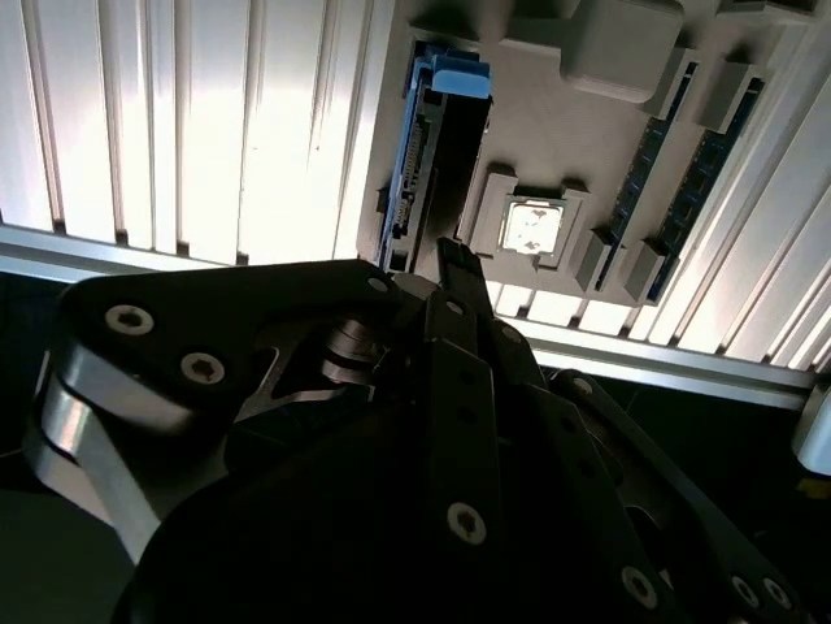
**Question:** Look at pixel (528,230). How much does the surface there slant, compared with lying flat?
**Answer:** roughly 1 degree

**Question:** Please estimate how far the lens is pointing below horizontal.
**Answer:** roughly 60 degrees

